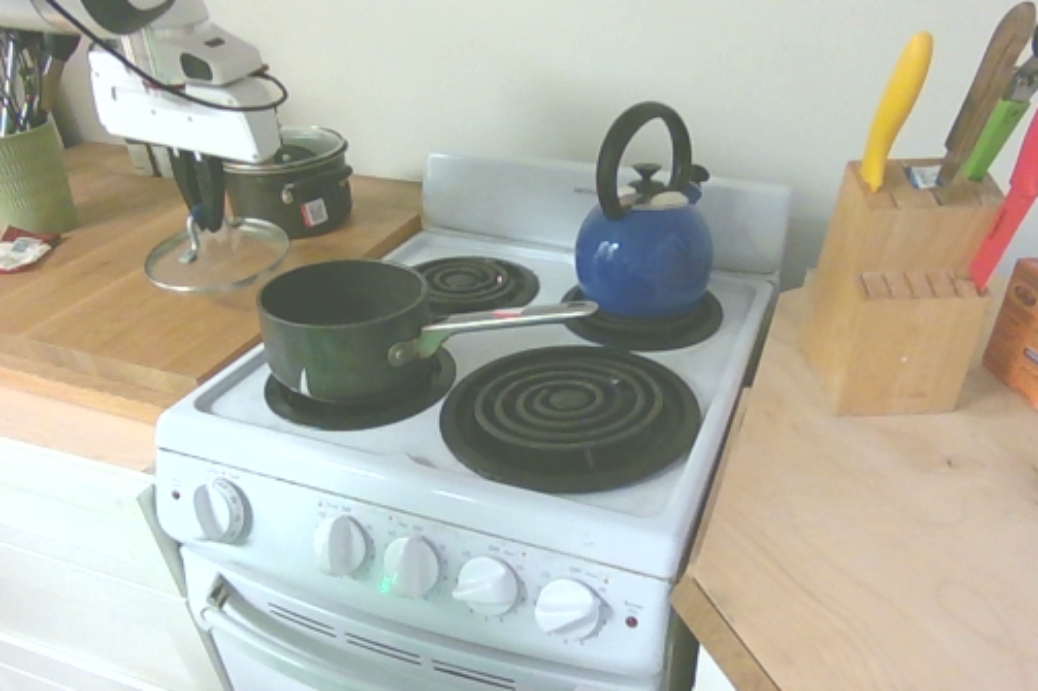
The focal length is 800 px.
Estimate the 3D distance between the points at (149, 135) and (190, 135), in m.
0.055
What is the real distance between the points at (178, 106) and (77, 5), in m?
0.164
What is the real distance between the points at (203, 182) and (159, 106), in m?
0.082
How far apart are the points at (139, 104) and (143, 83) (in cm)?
3.6
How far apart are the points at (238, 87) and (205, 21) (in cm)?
6.8
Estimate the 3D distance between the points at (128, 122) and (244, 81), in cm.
15.0
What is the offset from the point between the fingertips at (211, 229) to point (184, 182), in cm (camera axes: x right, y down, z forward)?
-1.1, -4.2, -4.0
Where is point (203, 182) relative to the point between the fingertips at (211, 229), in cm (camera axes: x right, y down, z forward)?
1.3, -4.0, -4.9
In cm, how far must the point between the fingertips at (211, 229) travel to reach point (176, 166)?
7.7
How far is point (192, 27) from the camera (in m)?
0.746
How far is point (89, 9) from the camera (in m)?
0.633
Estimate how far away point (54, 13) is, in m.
0.642
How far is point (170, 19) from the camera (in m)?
0.729
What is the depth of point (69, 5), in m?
0.632
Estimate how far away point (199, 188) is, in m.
0.852
